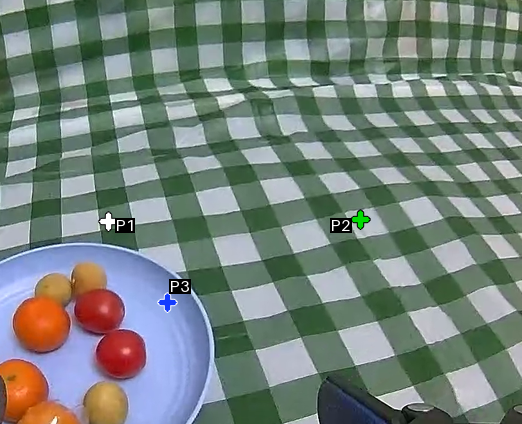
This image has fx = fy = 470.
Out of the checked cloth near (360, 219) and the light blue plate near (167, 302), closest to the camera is the light blue plate.
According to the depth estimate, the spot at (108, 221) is 39 cm from the camera.
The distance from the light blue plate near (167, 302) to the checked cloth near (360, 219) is 19 cm.
